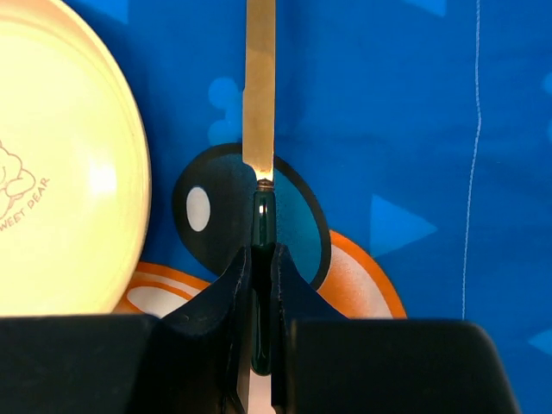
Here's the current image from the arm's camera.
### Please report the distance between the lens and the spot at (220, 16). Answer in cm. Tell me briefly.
The spot at (220, 16) sits 17 cm from the camera.

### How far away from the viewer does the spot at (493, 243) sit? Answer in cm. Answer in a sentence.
The estimated depth of the spot at (493, 243) from the camera is 16 cm.

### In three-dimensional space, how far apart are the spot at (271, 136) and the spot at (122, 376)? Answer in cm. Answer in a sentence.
A straight line from the spot at (271, 136) to the spot at (122, 376) would be 13 cm long.

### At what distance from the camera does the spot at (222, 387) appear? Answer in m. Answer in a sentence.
Seen from the camera, the spot at (222, 387) lies at a depth of 0.06 m.

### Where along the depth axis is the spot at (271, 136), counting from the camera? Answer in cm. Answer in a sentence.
In camera coordinates, the spot at (271, 136) has a depth of 16 cm.

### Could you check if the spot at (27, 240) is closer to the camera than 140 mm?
no

